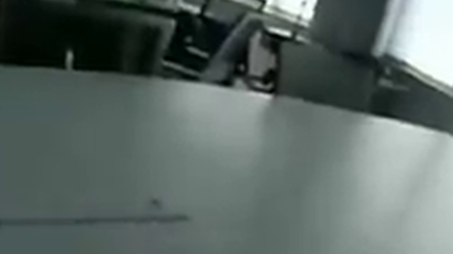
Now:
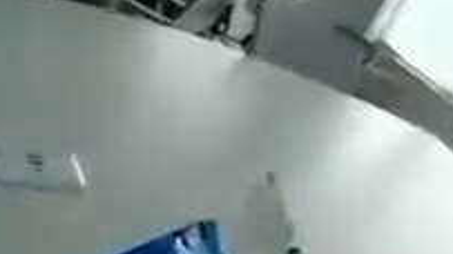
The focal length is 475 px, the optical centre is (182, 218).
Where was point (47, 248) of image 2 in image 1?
[184, 253]
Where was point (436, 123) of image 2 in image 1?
[452, 124]
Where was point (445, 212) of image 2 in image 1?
out of view
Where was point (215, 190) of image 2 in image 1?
[278, 205]
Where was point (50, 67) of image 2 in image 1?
[137, 134]
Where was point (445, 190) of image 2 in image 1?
out of view
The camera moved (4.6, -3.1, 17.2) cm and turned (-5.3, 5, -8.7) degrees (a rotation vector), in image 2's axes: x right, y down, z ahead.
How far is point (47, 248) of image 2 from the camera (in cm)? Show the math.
In image 1: (184, 253)
Lens distortion: small
Corrected for the turn = (184, 253) rotated by (5.3, -5, 8.7) degrees = (141, 206)
Shift in x = 141 - 47 = 94 px
Pixels from centre = 141 - 182 = -41 px
Depth = (focal length × move right - pixels from centre × move ahead) / shift = (475 × 4.6 - (-41) × 17.2) / 94 = (2185 - (-705.2)) / 94 = 2890.2 / 94 = 30.7 cm
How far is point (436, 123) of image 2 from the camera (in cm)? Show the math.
In image 1: (452, 124)
Lens distortion: too large to triangulate
Depth by eye ≈ 206.6 cm
